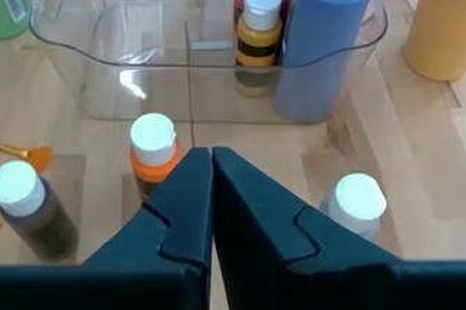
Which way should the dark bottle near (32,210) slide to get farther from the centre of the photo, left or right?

left

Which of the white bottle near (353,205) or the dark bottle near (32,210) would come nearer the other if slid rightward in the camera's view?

the dark bottle

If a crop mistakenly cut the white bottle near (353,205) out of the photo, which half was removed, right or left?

right

